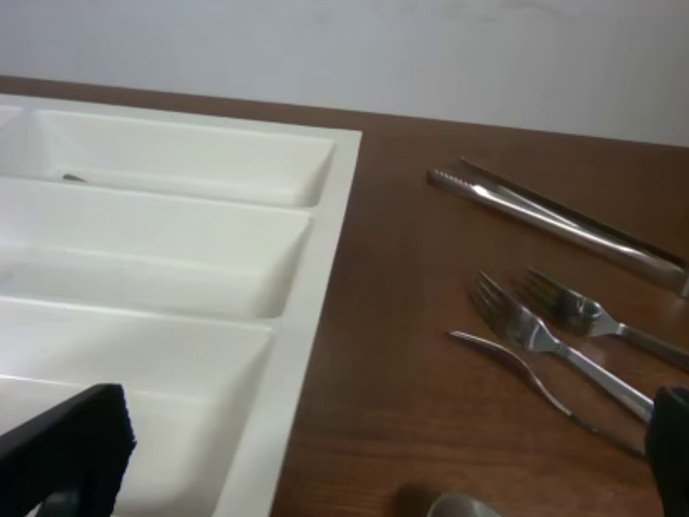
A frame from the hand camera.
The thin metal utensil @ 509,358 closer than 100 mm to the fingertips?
Nope.
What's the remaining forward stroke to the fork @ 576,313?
It's 215 mm.
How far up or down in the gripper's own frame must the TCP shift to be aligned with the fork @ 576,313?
Shift 129 mm down.
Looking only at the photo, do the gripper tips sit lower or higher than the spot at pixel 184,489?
The gripper tips are higher in the photo.
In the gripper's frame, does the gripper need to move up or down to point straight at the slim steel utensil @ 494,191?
The gripper should go down.
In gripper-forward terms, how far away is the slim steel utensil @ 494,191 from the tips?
365 mm.
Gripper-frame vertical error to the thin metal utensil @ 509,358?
It's 137 mm down.
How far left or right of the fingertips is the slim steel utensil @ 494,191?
Best guess: 93 mm to the right.
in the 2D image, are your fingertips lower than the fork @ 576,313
Yep.
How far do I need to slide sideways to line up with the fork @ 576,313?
121 mm to the right, approximately.
